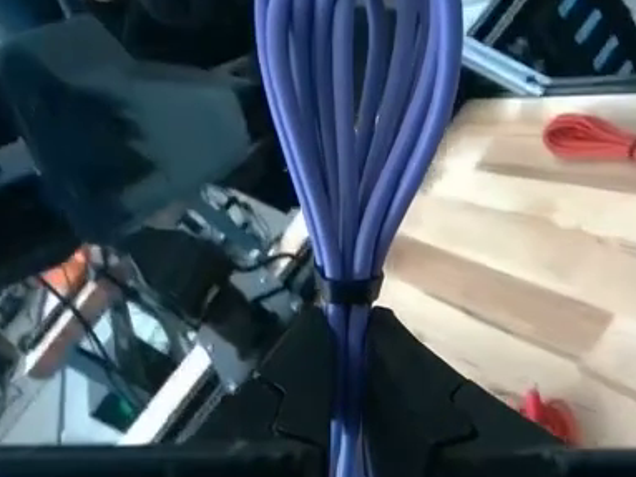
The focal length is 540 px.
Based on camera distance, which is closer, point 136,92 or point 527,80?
point 136,92

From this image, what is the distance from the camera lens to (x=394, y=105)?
93 mm

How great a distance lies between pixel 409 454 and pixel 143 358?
1.83 meters

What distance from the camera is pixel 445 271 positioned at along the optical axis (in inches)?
18.76

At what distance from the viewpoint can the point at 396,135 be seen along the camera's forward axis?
94mm

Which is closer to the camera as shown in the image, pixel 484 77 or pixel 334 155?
pixel 334 155

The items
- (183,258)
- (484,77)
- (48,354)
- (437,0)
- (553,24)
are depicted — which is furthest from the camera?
(48,354)

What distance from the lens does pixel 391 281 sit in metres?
0.53

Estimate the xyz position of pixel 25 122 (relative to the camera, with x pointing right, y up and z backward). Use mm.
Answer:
(-74, 30, -135)

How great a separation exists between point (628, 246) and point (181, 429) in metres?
0.49

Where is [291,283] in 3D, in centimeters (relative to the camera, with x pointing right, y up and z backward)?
(-3.1, -5.2, -61.6)

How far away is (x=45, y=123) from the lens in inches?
5.28

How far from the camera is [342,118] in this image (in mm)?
93

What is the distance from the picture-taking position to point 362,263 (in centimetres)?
9.4

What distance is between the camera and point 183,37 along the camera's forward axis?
176 mm

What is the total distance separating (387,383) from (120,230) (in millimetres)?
95

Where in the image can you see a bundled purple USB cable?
(354, 127)

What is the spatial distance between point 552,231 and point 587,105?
0.14 meters
